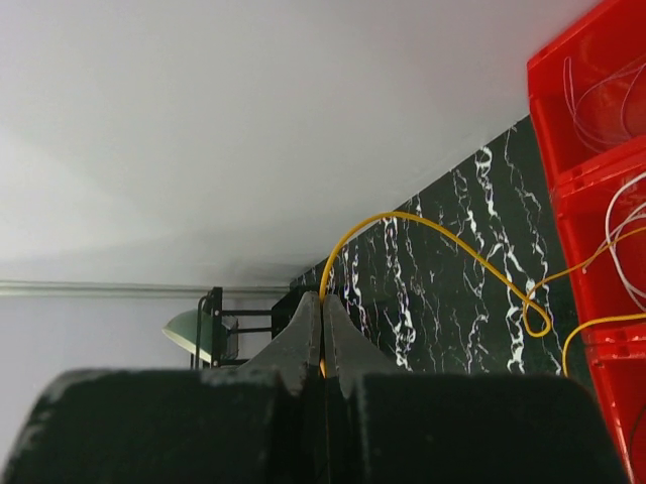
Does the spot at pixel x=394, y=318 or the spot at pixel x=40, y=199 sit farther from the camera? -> spot at pixel x=394, y=318
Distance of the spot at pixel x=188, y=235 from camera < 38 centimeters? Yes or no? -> No
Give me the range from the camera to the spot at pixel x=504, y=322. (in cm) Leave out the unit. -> 44.3
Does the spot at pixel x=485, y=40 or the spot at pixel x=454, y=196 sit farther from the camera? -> spot at pixel x=454, y=196
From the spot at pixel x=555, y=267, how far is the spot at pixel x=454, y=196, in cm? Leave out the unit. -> 17.4
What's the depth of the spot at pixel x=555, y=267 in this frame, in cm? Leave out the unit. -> 39.0
